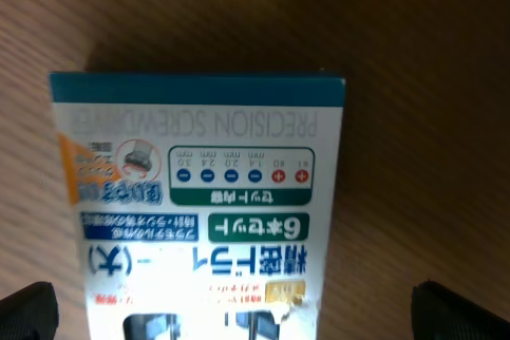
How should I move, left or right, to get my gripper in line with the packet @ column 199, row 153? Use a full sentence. In this image, the packet @ column 199, row 153 sits on the gripper's left.
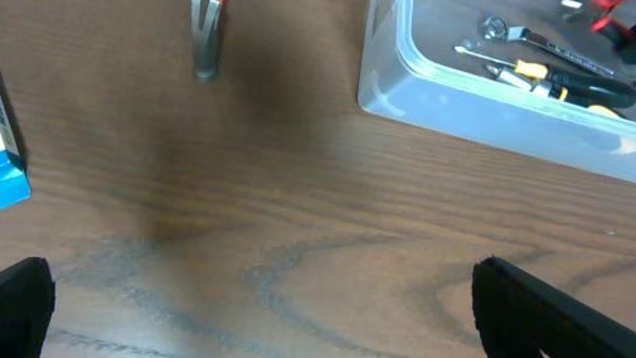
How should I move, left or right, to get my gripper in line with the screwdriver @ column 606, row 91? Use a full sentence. In this image, the screwdriver @ column 606, row 91 sits on the gripper's right.
